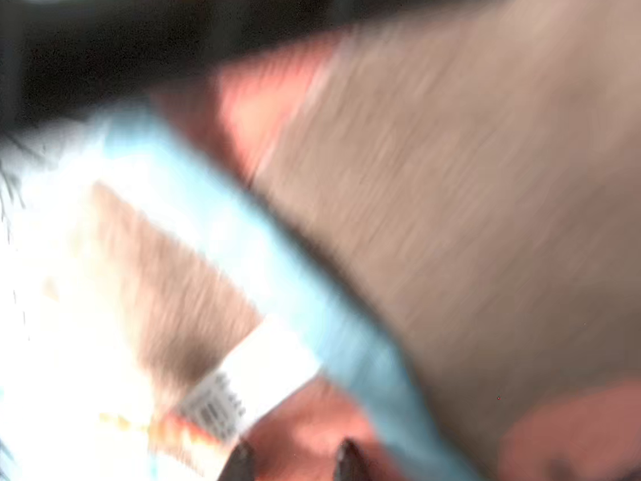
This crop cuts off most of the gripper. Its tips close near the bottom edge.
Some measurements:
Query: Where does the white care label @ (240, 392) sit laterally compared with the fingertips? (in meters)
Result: left by 0.014
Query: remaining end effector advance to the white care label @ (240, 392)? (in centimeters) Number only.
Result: 1.7
